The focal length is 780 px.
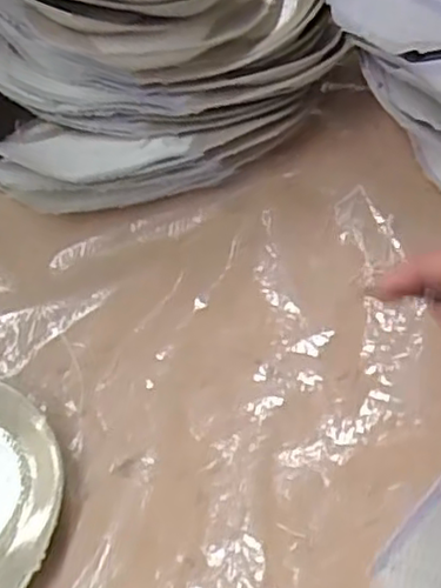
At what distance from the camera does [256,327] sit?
386mm

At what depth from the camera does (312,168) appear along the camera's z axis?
0.440m

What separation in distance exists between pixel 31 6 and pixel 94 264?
136 millimetres

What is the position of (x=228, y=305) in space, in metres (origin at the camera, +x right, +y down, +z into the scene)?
(0.004, 0.005, 0.392)

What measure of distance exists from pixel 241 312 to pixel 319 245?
0.059 metres

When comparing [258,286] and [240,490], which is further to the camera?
[258,286]

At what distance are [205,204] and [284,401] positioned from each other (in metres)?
0.121

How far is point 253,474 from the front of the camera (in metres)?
0.350

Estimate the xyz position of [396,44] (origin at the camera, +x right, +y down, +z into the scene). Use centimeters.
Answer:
(8.8, -12.5, 37.7)

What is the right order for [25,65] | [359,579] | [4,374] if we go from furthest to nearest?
1. [25,65]
2. [4,374]
3. [359,579]

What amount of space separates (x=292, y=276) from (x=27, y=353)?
137 mm

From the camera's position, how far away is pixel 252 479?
349 mm

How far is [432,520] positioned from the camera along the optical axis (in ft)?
0.802

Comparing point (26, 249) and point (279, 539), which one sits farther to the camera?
point (26, 249)

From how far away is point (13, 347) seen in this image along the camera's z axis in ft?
1.287

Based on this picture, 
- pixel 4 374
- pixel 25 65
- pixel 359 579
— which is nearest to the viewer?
pixel 359 579

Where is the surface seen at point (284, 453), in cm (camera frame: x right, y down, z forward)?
(2.8, 7.0, 35.3)

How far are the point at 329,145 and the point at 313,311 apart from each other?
11.4cm

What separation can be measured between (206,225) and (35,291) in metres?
0.096

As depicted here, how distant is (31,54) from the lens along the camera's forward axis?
43.1cm

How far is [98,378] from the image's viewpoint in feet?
1.247

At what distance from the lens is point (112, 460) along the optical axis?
0.360 metres
